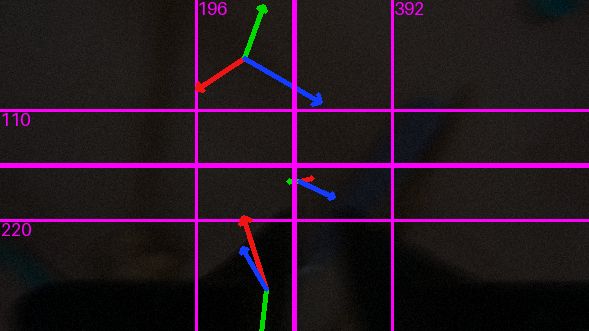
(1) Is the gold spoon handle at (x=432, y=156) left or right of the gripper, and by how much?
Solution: 0.054 metres right.
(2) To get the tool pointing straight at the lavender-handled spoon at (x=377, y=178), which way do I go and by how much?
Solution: 0.028 metres right, then 0.003 metres up.
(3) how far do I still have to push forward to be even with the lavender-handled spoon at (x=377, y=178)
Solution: 0.029 metres.
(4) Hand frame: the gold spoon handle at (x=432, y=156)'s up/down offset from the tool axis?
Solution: 0.012 metres up.
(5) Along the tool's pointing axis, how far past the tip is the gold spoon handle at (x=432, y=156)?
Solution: 0.036 metres.
